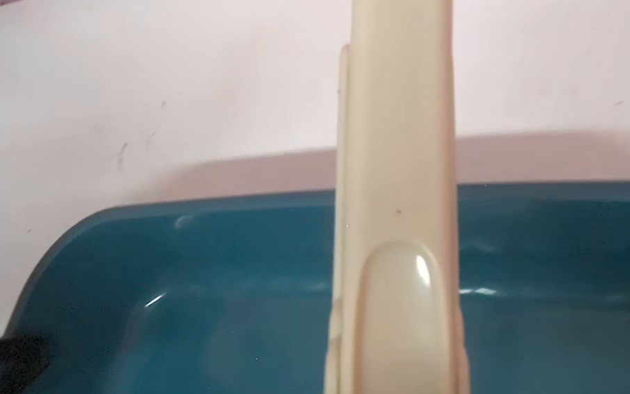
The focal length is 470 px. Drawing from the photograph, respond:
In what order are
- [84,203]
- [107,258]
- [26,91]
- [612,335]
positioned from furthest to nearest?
[26,91], [84,203], [107,258], [612,335]

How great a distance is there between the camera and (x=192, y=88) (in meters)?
0.394

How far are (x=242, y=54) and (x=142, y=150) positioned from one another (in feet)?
0.340

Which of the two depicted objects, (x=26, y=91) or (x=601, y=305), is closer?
(x=601, y=305)

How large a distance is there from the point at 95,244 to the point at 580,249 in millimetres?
247

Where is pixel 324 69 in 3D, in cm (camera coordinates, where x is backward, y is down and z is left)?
(-34.1, -8.6, -0.9)

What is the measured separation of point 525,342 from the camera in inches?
8.28

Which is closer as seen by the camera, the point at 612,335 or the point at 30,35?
the point at 612,335

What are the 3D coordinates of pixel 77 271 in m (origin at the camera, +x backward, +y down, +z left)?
(-0.281, 0.037, 0.125)

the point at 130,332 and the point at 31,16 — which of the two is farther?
the point at 31,16

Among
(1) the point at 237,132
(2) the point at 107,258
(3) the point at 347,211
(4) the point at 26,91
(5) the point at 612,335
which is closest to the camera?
(3) the point at 347,211

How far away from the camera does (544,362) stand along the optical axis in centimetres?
20.4

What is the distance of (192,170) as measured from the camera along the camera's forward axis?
14.03 inches

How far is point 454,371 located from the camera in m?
0.077

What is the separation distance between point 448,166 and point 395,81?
0.061 feet

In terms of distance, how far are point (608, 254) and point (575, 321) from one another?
0.113 ft

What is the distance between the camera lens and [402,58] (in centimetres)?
8.9

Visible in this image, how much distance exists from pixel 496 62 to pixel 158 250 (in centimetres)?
22.6

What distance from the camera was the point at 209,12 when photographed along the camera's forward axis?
0.426 m

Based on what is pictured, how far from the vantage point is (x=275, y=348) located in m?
0.265

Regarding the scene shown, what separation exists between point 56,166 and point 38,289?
0.182 m

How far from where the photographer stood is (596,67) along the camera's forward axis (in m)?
0.246

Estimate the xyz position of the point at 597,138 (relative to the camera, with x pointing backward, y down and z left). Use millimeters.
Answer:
(-231, -29, -153)
